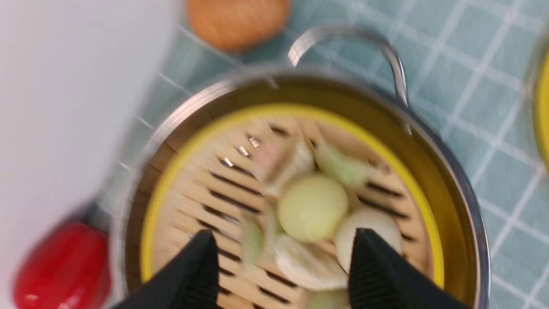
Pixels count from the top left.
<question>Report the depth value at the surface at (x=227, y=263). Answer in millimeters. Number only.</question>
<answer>312</answer>
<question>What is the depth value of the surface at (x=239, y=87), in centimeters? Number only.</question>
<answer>27.9</answer>
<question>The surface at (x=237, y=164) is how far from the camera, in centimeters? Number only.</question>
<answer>31.5</answer>
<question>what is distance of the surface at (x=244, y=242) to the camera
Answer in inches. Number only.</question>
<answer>11.8</answer>
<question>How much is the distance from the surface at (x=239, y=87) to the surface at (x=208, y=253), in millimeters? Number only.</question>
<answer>192</answer>
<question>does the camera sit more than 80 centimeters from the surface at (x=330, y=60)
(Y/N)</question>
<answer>N</answer>
